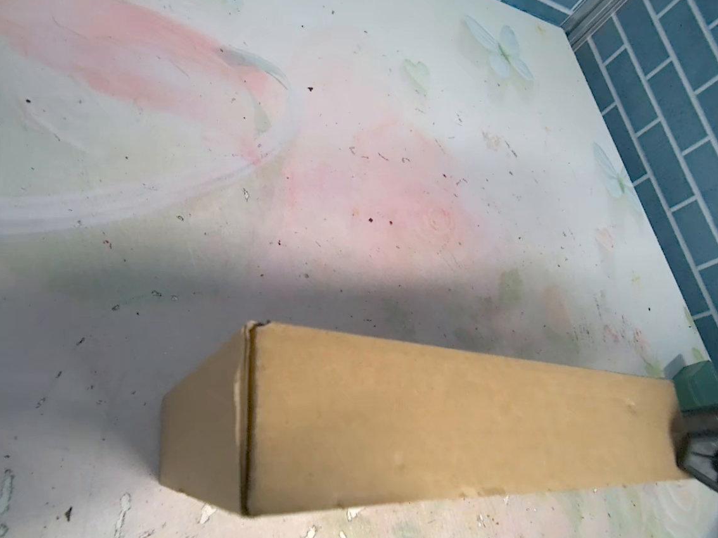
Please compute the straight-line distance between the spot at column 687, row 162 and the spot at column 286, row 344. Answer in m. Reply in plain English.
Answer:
Around 0.778 m, point to point.
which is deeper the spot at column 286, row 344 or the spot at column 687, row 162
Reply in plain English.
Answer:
The spot at column 687, row 162 lies farther out.
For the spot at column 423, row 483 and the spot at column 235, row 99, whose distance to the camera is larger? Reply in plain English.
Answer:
The farther one is the spot at column 235, row 99.
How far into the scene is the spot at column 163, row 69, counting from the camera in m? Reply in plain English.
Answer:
0.302 m or so.
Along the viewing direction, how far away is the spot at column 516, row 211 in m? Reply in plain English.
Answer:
I'd estimate 0.464 m.
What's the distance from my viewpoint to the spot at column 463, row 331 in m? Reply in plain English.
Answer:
Around 0.348 m.
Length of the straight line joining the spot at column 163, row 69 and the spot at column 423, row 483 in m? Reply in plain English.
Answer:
Looks like 0.297 m.
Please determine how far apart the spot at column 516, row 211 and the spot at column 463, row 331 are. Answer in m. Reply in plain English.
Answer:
Roughly 0.175 m in a straight line.
